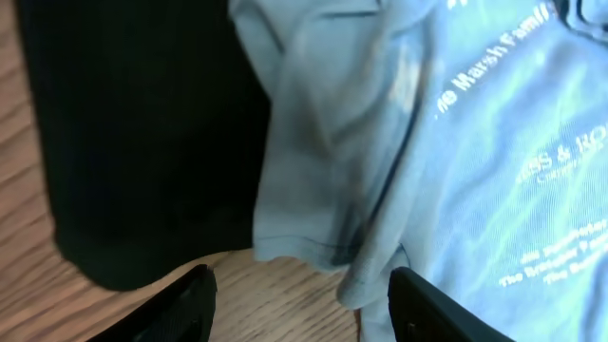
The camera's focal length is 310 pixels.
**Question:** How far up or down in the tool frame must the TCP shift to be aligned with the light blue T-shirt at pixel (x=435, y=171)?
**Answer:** It's 2.0 cm up in the gripper's frame.

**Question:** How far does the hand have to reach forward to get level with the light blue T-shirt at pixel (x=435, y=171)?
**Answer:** About 3.8 cm along the axis.

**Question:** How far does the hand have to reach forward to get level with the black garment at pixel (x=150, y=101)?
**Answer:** About 5.1 cm along the axis.

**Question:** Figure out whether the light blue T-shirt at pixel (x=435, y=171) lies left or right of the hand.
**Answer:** Pretty sure it's right.

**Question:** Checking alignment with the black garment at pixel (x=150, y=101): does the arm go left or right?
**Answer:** left

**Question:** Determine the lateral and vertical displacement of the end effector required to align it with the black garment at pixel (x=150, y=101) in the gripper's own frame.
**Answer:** It's 6.1 cm left and 4.5 cm up in the gripper's frame.

